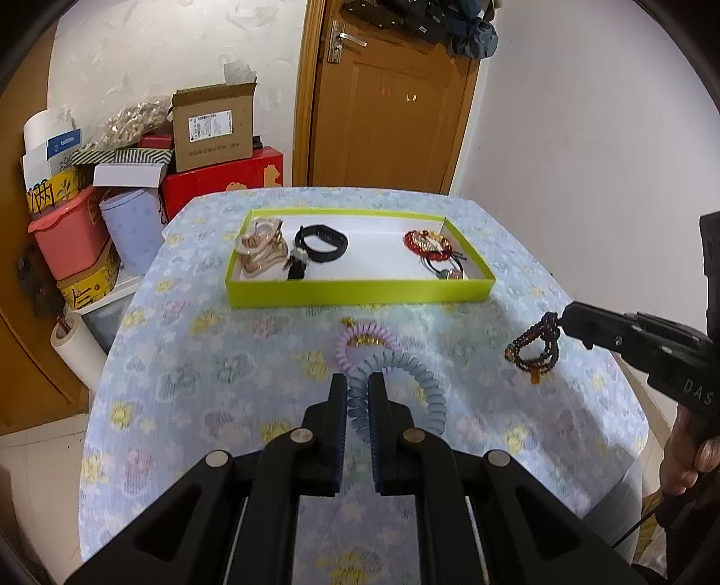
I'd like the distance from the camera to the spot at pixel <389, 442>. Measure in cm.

Roughly 7.8cm.

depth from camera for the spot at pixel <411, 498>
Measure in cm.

Roughly 14.5cm.

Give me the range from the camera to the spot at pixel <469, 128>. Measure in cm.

Roughly 117.9cm.

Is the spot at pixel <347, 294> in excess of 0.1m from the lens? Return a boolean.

True

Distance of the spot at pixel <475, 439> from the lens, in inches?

Roughly 7.0in.

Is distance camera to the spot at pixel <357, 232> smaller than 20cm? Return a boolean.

False

